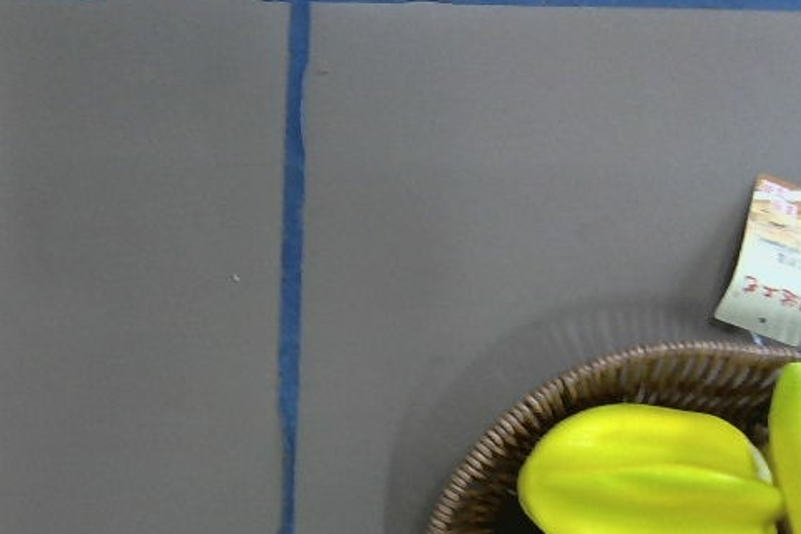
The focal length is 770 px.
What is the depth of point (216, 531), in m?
0.360
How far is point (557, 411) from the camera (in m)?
0.322
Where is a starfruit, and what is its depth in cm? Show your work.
Location: (660, 498)
Edges: (519, 477), (782, 514)
Size in the image = sqrt((782 - 519)**2 + (514 - 477)**2) = 266 px
True size ~ 9.9 cm
Distance = focal length * true size / size in the image = 770 * 9.9 / 266 = 28.7 cm
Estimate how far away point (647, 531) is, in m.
0.291
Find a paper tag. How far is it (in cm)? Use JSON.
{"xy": [775, 295], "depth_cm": 34.9}
